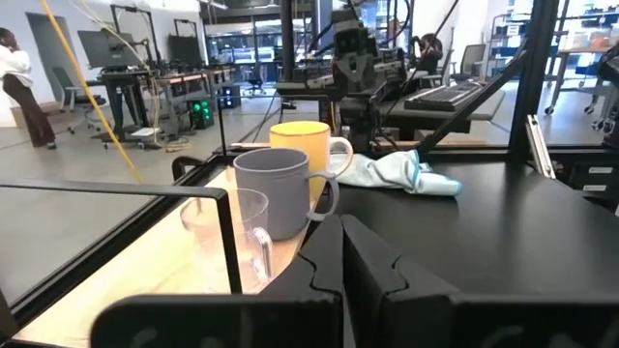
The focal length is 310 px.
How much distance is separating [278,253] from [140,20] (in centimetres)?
484.9

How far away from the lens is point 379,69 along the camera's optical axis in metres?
0.579

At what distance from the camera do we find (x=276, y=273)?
12.26 inches

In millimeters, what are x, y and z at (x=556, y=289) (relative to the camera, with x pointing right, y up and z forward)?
(261, -120, 330)

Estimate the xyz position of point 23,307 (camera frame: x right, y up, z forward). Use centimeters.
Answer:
(-30.7, -13.9, 33.0)

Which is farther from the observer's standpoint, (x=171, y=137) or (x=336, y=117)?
(x=171, y=137)

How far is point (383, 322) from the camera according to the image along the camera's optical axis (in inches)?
2.36

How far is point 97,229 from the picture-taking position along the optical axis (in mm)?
2229

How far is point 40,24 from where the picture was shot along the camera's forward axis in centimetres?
427.3

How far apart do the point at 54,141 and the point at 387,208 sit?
209.89 inches

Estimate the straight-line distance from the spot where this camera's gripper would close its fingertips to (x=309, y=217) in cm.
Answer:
26.2

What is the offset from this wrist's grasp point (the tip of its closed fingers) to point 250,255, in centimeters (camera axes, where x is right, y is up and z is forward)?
(-6.0, -4.5, 14.4)

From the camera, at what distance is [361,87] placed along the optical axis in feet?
1.763

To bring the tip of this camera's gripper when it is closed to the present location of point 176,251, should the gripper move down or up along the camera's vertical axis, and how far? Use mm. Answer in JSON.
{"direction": "down", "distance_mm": 67}

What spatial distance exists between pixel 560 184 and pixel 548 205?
0.411 feet

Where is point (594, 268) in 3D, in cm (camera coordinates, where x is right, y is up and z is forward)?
(32.6, -10.5, 35.8)

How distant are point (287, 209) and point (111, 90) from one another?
435.1 cm

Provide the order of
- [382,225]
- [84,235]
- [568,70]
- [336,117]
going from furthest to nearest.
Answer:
1. [568,70]
2. [84,235]
3. [336,117]
4. [382,225]

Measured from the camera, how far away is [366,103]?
2.347 feet

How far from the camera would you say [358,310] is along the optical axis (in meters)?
0.079

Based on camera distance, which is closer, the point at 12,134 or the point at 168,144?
the point at 168,144

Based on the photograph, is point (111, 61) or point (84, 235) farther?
point (111, 61)

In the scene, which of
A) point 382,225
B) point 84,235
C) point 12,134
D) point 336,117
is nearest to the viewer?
point 382,225

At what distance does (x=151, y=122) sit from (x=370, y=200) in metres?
4.384

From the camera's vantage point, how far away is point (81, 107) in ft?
15.370

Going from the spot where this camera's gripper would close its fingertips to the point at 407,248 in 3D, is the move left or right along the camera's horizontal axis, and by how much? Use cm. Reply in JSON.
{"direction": "right", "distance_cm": 11.7}

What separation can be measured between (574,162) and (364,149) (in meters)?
0.483
